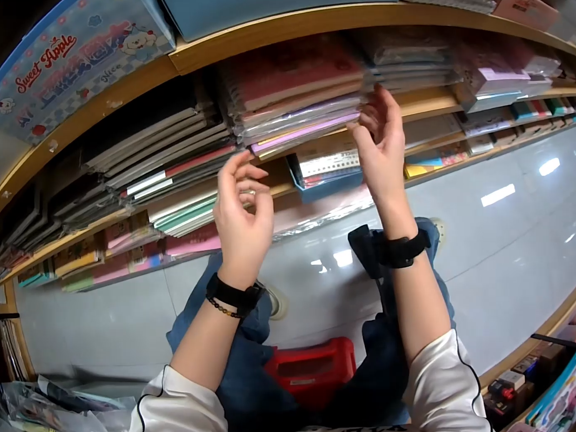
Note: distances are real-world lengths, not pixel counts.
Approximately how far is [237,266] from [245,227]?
4.4cm

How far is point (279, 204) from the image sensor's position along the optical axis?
2.099 feet

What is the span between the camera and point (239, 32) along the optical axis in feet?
0.452

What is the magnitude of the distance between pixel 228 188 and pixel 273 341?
0.656 meters

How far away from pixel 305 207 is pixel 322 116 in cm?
39.5

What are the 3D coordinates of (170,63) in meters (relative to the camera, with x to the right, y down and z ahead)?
(-0.081, -0.108, 0.142)

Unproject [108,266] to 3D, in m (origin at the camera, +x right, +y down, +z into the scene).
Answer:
(-0.590, 0.164, 0.679)

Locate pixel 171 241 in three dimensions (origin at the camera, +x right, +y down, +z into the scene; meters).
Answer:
(-0.329, 0.072, 0.666)

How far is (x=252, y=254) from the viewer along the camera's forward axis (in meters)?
0.271

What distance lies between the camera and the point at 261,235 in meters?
0.268

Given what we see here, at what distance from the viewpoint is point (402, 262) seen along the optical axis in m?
0.274

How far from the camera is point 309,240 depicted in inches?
31.68

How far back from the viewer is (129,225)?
442mm

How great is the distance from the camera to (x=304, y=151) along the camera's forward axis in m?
0.402

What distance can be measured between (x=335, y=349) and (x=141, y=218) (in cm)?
61.5

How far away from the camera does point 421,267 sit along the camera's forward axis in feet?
0.878
